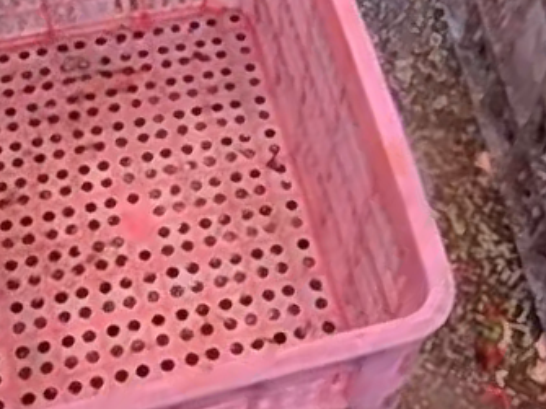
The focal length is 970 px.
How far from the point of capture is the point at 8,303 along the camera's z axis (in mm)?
870

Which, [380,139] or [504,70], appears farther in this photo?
[504,70]

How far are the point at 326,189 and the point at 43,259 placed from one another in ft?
0.879

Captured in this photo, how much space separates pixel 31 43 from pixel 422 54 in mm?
407

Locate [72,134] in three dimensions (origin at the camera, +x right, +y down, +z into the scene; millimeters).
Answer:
(-195, -69, 951)

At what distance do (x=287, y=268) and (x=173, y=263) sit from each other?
103 millimetres

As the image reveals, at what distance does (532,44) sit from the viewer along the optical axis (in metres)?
0.826

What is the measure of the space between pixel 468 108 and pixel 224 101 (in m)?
0.249

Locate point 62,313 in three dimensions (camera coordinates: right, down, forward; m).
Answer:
(-0.183, 0.094, 0.863)

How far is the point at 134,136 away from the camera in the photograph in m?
0.953

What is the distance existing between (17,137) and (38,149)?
28 mm

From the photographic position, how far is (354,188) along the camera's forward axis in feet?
2.410

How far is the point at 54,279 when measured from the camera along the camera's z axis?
882 mm

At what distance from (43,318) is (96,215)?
0.355ft

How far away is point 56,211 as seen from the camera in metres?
0.915

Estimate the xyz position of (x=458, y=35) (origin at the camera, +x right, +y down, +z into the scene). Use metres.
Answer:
(0.198, -0.180, 1.022)

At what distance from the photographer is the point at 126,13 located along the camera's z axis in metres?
1.010

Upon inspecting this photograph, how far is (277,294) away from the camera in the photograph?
88.1cm

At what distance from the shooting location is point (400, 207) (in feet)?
2.054
